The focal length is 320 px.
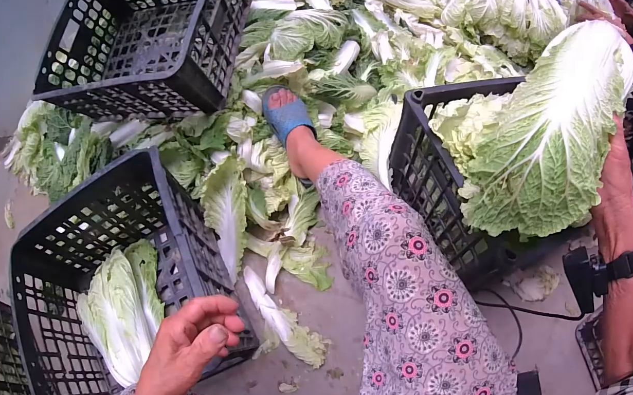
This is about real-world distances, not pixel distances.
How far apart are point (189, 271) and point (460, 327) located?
34.2 centimetres

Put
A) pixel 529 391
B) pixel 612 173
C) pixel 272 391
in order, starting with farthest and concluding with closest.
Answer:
pixel 272 391 → pixel 529 391 → pixel 612 173

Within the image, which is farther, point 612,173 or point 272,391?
point 272,391

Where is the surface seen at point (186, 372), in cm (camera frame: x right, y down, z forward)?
(-11.9, 14.2, 22.4)

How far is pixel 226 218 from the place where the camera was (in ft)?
2.154

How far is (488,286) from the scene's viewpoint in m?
0.601

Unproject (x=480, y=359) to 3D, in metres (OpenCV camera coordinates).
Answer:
(0.184, 0.188, 0.294)

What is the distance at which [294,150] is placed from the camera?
0.649 m

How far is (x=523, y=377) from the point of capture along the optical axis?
0.955ft

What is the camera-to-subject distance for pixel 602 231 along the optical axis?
22.7cm

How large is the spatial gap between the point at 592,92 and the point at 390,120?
1.816 ft

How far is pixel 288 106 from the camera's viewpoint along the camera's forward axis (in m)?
0.676

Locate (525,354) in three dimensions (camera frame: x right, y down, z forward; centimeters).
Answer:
(46.1, 35.6, 53.5)

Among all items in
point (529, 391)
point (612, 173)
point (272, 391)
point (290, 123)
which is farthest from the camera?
point (290, 123)

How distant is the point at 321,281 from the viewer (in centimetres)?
63.3

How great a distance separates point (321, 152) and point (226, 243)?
0.903 ft

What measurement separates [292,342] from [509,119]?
53.3 centimetres

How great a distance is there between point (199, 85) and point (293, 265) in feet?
1.341

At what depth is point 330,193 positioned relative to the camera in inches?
20.16

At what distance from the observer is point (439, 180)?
503 mm

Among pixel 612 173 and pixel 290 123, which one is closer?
pixel 612 173

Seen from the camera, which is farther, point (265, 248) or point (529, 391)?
point (265, 248)

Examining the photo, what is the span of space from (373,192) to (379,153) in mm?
307
